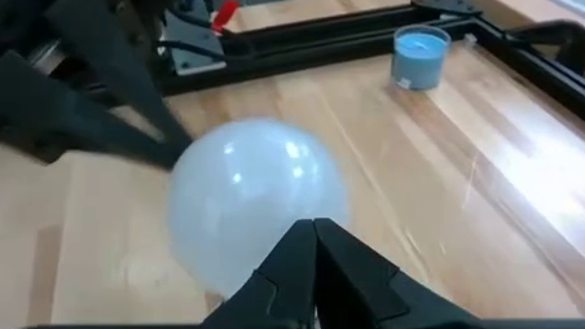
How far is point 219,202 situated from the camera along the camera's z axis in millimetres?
124

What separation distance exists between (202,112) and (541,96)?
1.025ft

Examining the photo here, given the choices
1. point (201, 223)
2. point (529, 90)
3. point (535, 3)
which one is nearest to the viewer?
point (201, 223)

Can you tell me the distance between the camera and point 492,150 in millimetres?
337

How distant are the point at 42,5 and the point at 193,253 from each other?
0.10 meters

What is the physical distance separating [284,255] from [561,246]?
25.5 cm

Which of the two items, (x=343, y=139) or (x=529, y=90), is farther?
(x=529, y=90)

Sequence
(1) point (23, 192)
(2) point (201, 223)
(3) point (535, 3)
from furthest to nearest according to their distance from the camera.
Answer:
1. (3) point (535, 3)
2. (1) point (23, 192)
3. (2) point (201, 223)

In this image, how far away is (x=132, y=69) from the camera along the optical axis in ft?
0.49

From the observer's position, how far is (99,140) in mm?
146

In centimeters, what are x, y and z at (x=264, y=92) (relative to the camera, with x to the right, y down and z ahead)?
(-2.8, -7.0, 41.3)

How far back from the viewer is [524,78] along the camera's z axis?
41.2 cm

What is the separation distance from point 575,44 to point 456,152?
0.635ft

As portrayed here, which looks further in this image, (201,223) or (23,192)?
(23,192)

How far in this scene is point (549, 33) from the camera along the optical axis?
1.355ft

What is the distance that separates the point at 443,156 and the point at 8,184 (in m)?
0.35

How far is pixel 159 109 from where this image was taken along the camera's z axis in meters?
0.15

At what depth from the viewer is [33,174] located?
34.2cm

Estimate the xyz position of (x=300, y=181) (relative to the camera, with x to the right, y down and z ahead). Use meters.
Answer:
(0.002, 0.005, 0.126)

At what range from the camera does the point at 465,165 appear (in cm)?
32.7

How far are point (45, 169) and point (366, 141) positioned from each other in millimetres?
268

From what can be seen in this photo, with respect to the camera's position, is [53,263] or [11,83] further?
[53,263]

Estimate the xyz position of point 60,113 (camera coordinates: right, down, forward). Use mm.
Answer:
(-80, -18, 143)
